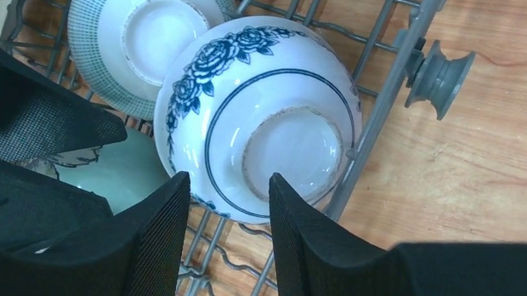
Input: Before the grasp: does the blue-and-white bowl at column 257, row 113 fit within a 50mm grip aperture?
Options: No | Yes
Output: No
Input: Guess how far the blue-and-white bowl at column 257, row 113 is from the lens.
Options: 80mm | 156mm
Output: 156mm
